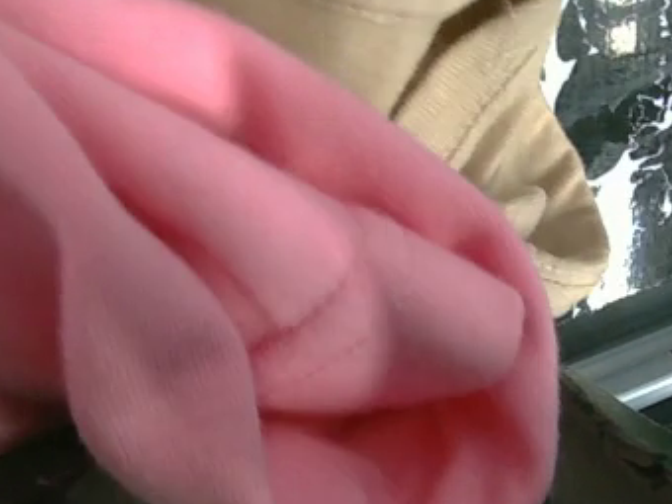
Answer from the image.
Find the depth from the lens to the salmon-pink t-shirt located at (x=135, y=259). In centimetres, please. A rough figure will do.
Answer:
Roughly 8 centimeters.
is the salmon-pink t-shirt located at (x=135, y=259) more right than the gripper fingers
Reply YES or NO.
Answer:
NO
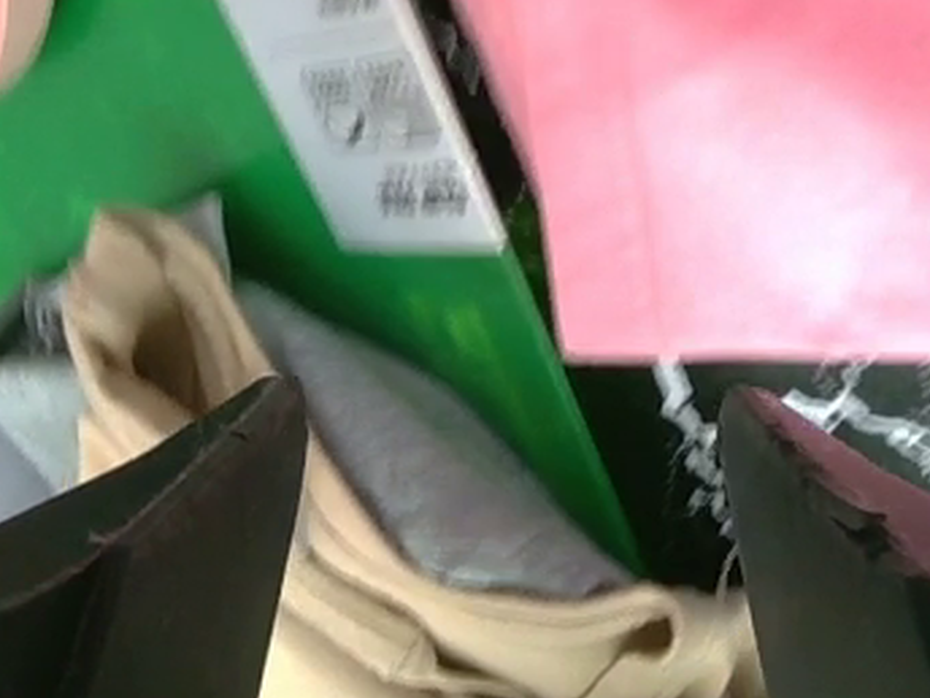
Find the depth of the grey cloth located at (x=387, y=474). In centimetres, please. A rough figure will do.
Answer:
Roughly 24 centimeters.
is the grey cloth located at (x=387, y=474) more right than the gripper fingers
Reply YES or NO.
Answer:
NO
